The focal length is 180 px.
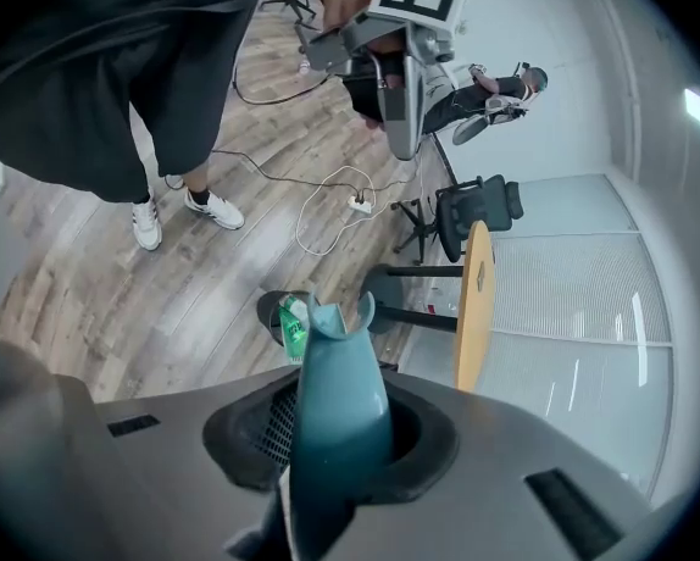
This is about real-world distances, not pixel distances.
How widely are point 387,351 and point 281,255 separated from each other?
4.351 feet

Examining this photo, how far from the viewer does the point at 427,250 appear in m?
1.938

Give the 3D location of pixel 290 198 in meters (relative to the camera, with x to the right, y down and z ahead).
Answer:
(-0.374, -0.530, 1.077)

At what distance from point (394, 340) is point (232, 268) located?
154.3 centimetres

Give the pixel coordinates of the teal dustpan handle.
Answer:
[335,404]

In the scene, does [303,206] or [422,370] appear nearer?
[303,206]

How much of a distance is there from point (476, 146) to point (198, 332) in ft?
11.782

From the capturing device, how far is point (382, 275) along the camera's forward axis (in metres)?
1.538

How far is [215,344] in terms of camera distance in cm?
69.7

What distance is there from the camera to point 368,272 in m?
1.470

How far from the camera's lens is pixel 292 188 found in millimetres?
1086

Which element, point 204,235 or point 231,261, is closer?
point 204,235

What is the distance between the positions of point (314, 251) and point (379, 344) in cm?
117.6

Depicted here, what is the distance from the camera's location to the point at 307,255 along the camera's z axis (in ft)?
3.731

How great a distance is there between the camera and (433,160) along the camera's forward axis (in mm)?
2372

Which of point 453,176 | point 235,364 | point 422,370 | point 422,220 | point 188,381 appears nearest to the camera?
point 188,381

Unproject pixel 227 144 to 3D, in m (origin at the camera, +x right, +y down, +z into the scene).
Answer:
(-0.653, -0.745, 0.729)

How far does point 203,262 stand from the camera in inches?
26.53
